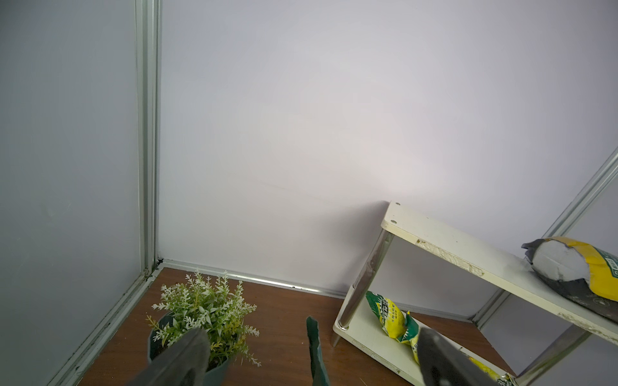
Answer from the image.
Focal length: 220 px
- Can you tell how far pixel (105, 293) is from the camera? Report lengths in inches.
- It's roughly 17.8 in from the lens.
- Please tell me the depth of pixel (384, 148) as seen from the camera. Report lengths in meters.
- It's 0.545 m away.
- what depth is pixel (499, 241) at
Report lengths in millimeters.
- Pixel (499, 241) sits about 674 mm away.
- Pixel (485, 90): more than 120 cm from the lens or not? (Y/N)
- N
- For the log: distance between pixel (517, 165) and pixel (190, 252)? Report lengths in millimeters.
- Straight line: 939 mm.
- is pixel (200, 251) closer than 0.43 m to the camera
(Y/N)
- N
